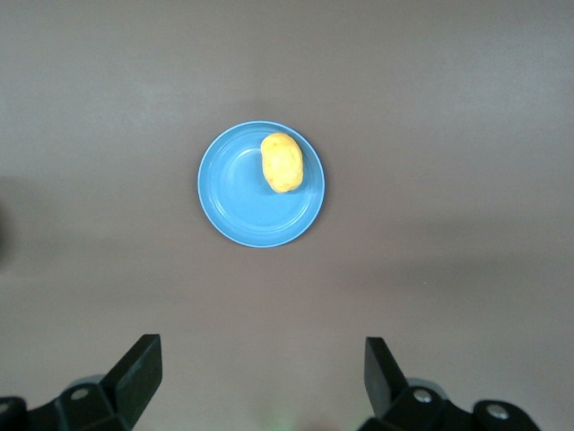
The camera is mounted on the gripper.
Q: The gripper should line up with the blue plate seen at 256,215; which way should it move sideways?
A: Left.
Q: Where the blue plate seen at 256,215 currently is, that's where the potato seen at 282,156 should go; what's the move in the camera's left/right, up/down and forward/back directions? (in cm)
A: Left 4.4 centimeters; down 8.6 centimeters; forward 6.7 centimeters.
